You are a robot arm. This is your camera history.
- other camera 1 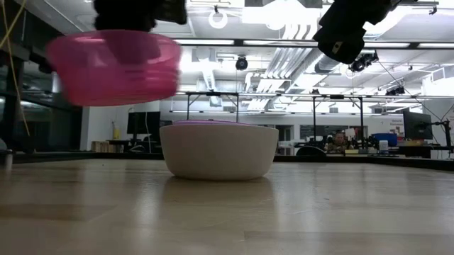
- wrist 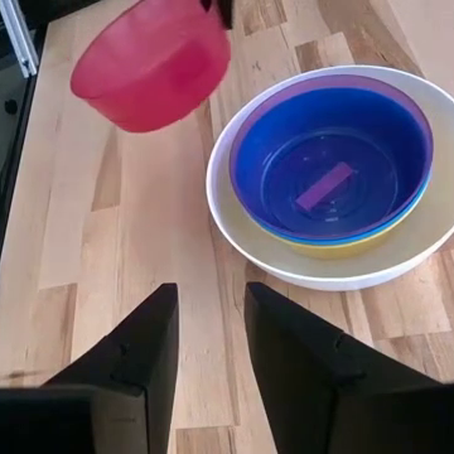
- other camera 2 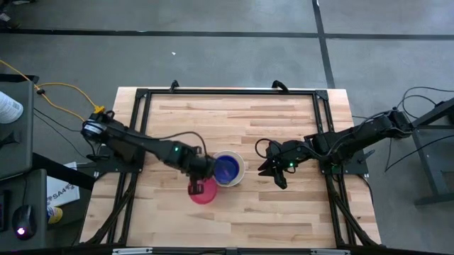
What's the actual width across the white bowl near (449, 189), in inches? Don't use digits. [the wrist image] Six inches
